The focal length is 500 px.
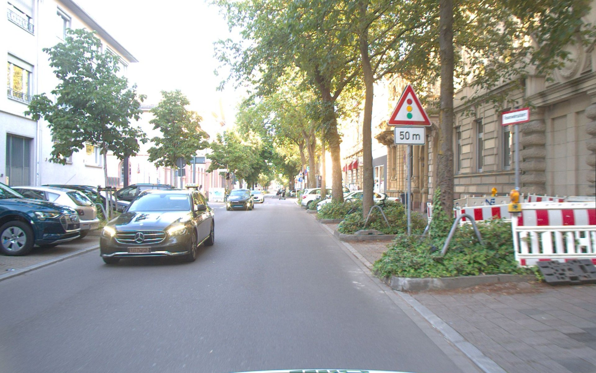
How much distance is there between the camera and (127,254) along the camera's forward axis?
978cm

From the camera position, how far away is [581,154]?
47.4 feet

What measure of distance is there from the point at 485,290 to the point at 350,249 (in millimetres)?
5817

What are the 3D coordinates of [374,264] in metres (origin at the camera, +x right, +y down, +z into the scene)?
(1.49, 1.60, 10.44)

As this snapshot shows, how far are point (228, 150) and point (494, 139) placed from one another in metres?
40.7

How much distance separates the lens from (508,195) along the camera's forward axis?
608 inches

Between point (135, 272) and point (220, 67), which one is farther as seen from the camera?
point (220, 67)

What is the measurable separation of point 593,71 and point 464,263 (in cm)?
857

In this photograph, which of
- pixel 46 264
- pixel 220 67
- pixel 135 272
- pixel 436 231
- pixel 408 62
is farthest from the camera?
pixel 220 67

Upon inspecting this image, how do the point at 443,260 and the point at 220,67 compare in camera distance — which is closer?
the point at 443,260

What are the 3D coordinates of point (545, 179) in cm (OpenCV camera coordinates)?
(779, -11, 1611)

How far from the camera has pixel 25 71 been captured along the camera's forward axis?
2292cm

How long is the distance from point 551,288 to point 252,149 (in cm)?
7130

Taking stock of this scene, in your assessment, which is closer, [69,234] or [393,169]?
[69,234]

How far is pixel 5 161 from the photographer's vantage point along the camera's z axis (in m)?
21.0

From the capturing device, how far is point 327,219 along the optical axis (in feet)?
71.9

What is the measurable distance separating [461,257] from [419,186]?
22.6 m

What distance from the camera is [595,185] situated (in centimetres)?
1256

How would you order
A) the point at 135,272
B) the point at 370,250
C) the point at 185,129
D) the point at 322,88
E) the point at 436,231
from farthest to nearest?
1. the point at 185,129
2. the point at 322,88
3. the point at 370,250
4. the point at 135,272
5. the point at 436,231

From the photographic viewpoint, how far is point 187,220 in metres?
10.4

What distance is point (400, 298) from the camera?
727cm

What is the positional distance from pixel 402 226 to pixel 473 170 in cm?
769

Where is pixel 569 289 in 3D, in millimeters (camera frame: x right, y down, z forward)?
(3809, 1444, 7161)
